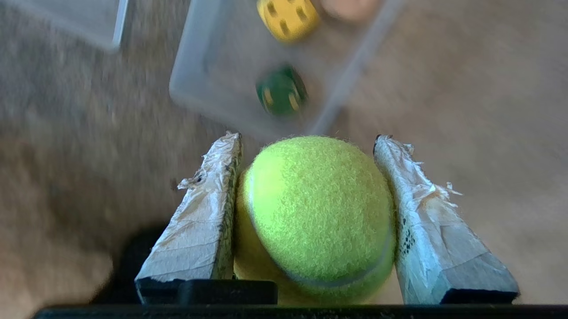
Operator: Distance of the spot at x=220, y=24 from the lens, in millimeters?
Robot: 358
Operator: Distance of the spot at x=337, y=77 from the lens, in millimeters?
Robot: 381
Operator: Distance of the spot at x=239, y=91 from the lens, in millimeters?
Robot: 401
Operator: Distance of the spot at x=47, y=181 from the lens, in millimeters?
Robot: 512
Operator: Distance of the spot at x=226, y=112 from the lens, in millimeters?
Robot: 419
